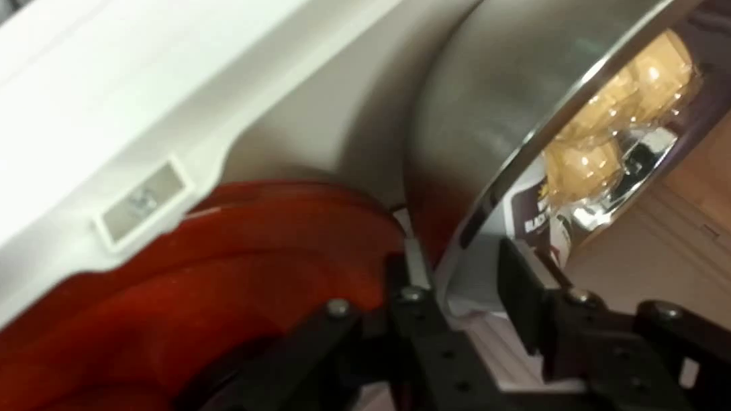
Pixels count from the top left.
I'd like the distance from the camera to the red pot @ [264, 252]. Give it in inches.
about 7.6 inches
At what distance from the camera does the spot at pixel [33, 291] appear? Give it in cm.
about 10.6 centimetres
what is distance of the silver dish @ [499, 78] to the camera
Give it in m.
about 0.148 metres
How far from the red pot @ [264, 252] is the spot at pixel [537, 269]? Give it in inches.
about 4.0 inches
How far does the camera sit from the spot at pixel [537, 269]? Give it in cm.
about 14.3 centimetres
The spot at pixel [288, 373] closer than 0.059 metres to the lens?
nope
